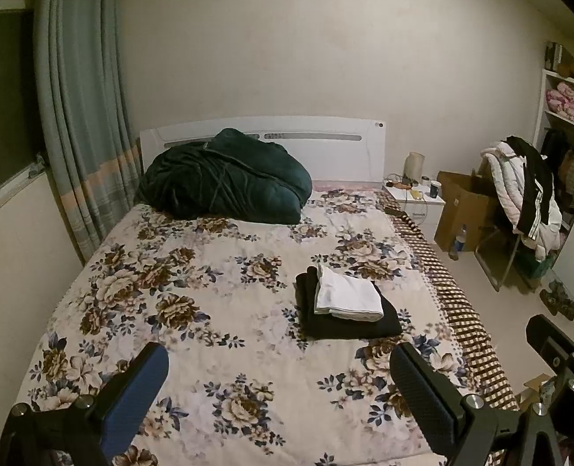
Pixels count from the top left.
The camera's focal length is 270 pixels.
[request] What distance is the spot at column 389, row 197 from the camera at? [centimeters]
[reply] Depth: 166 cm.
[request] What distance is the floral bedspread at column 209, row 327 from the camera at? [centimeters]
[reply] Depth: 80 cm.
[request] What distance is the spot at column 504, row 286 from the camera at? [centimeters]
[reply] Depth: 168 cm.
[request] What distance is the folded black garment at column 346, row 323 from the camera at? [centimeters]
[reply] Depth: 79 cm.
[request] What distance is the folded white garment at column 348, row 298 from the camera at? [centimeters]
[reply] Depth: 81 cm.
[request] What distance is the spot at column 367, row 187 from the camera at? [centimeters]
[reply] Depth: 176 cm.
